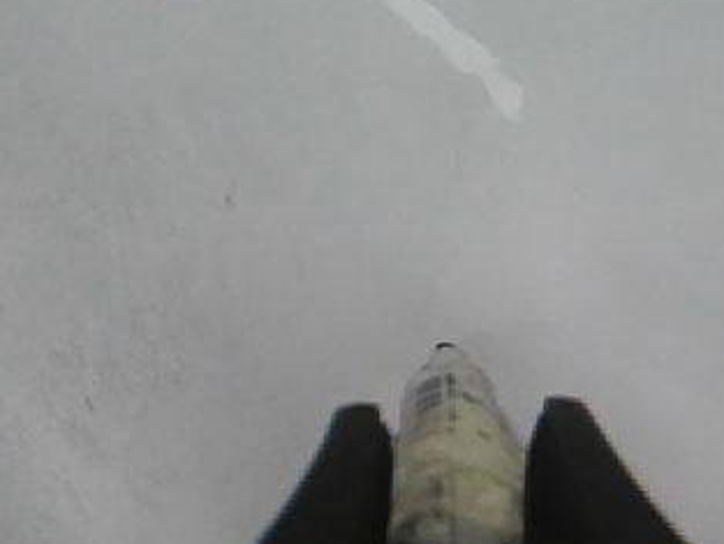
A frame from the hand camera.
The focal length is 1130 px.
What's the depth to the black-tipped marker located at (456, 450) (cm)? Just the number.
10.2
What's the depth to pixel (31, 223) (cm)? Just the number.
27.3
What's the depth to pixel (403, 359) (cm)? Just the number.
21.5
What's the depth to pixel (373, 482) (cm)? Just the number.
9.7
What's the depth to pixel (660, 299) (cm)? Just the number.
18.8
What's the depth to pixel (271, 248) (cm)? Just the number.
23.4
